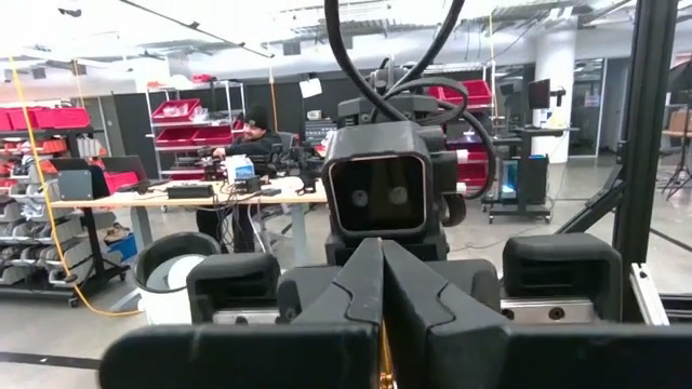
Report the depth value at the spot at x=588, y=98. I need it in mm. 4460 mm.
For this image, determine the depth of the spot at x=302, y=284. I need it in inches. 5.7 in.
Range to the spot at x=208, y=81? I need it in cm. 455.7 cm.
